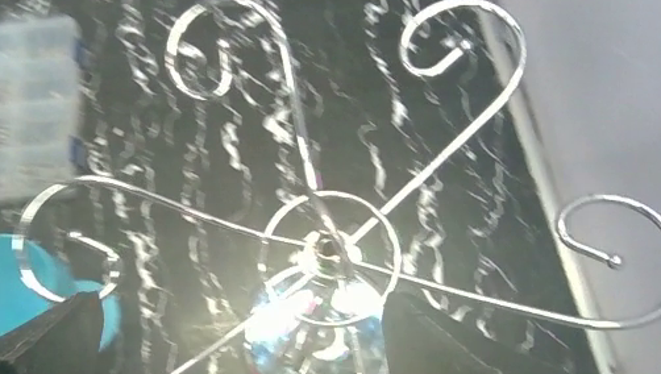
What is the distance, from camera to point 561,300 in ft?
1.833

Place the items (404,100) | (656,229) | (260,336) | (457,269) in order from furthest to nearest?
(404,100), (457,269), (260,336), (656,229)

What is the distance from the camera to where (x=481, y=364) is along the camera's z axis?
0.308 feet

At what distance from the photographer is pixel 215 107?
614 millimetres

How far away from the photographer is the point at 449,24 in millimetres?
659

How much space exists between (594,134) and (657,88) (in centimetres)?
9.4

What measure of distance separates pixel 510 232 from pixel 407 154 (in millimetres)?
125

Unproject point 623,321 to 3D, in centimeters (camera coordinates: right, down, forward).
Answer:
(25.1, 11.8, 52.5)

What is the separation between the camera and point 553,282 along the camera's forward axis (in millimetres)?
564

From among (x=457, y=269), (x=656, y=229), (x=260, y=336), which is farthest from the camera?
(x=457, y=269)

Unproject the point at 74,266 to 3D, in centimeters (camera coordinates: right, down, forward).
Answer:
(-26.0, 8.0, 54.6)

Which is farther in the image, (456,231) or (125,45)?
(125,45)

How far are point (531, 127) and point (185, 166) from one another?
35.6 centimetres

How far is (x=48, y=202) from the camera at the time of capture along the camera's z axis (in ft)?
1.863

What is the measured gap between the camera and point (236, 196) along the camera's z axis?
22.81 inches

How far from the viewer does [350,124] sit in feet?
2.010

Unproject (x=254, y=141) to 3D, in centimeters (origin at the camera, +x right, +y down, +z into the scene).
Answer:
(-8.1, -4.7, 60.2)

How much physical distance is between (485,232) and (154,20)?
429mm

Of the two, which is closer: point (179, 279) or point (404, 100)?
point (179, 279)

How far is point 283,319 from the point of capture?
0.530m

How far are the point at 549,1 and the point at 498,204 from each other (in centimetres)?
19.4

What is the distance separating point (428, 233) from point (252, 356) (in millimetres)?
208

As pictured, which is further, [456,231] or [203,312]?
[456,231]
